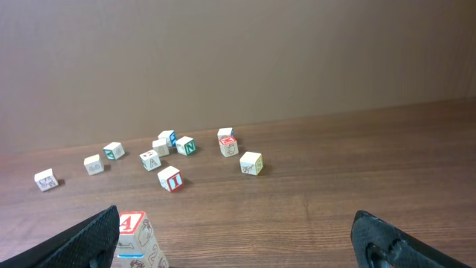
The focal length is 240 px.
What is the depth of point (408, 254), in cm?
6.5
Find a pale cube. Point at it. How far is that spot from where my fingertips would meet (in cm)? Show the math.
Where the fingertips would meet: pixel (235, 222), depth ≈ 9.5 cm
Pale cube: pixel (45, 179), depth ≈ 49.0 cm
Ahead = object depth - fingertip depth = 49.0 - 9.5 = 39.5 cm
Right of the fingertips ≈ -39.0 cm
Down from the fingertips ≈ 6.0 cm
Distance = √(ahead² + right² + down²) = √(39.5² + (-39.0)² + 6.0²) = 55.8 cm
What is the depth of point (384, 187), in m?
0.359
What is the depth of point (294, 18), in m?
0.521
